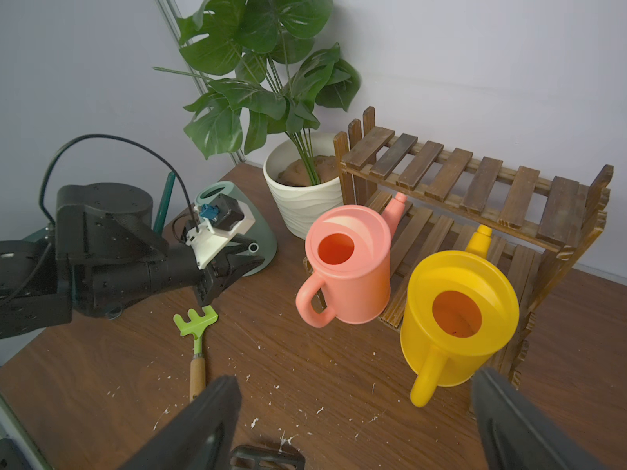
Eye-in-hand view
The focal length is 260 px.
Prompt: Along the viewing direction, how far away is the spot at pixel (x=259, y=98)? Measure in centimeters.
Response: 40 centimeters.

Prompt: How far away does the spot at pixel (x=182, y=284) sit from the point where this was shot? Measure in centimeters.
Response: 37 centimeters.

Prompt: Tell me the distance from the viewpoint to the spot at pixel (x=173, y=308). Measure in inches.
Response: 24 inches.

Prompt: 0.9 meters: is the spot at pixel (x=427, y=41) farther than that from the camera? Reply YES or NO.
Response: NO.

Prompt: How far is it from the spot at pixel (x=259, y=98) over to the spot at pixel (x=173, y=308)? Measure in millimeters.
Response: 456 millimeters.

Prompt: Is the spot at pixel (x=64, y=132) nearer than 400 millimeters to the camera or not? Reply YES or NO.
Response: NO.

